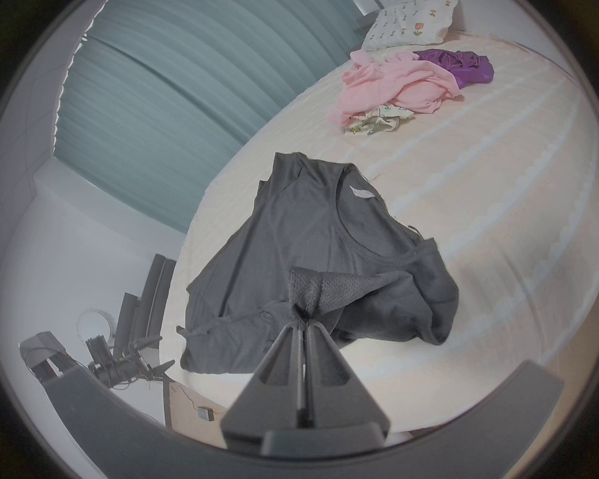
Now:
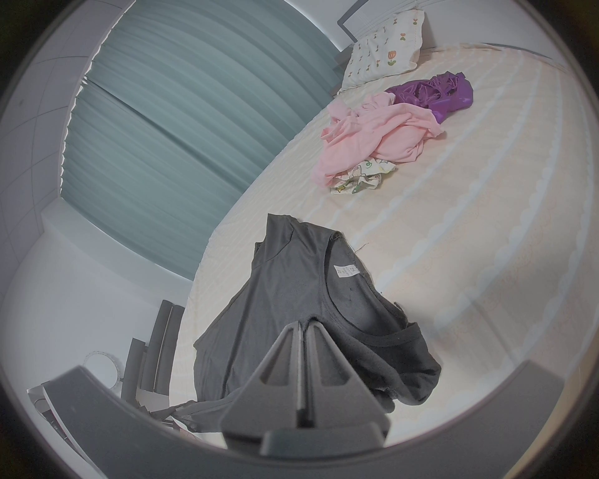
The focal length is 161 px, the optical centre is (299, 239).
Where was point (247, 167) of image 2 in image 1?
[252, 121]
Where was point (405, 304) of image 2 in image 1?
[420, 226]
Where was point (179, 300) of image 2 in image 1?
[172, 254]
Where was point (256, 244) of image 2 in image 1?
[261, 182]
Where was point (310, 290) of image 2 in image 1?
[319, 217]
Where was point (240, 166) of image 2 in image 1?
[244, 118]
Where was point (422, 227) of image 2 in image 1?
[437, 164]
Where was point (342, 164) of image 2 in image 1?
[361, 104]
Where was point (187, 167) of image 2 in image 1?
[188, 116]
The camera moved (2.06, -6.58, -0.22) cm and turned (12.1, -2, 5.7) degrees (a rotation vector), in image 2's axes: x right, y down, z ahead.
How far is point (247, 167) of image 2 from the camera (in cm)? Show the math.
Match in image 1: (252, 121)
Lens distortion: too large to triangulate
Depth ≈ 143.8 cm
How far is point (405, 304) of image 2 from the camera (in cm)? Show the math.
Match in image 1: (420, 226)
Lens distortion: too large to triangulate
Depth ≈ 14.9 cm
